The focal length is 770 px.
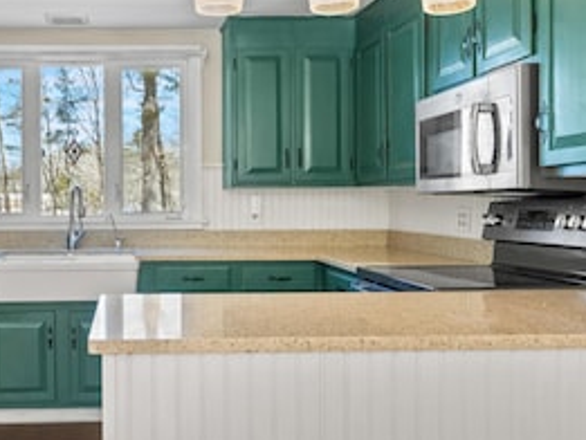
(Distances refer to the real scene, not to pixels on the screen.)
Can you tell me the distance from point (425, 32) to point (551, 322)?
1.88m

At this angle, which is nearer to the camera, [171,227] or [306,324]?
[306,324]

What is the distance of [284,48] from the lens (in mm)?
4214

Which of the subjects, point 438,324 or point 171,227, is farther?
point 171,227

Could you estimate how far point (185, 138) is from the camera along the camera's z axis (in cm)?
449

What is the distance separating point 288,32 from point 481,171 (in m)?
1.82

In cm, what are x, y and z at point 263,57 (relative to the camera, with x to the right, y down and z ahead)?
(-17, -88, 420)

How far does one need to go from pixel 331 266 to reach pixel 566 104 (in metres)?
1.69

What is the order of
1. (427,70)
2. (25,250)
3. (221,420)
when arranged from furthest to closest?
(25,250) → (427,70) → (221,420)

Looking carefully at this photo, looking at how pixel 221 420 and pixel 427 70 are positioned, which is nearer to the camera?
pixel 221 420

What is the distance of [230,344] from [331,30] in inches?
121

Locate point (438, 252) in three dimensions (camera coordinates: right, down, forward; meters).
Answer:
(0.68, 0.16, 3.97)

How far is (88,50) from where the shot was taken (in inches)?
170

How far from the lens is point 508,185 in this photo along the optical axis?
8.58 ft

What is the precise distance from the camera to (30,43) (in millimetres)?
4226

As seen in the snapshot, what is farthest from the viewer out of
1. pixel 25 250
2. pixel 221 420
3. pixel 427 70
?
pixel 25 250

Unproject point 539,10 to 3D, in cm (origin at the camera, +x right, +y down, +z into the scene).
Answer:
(71, -62, 247)

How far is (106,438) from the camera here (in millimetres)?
1470

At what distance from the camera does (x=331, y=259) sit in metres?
3.82

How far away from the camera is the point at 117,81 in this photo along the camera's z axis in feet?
14.5

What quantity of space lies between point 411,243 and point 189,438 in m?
2.95

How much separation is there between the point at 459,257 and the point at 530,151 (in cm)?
125

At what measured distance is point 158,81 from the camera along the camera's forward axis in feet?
14.7
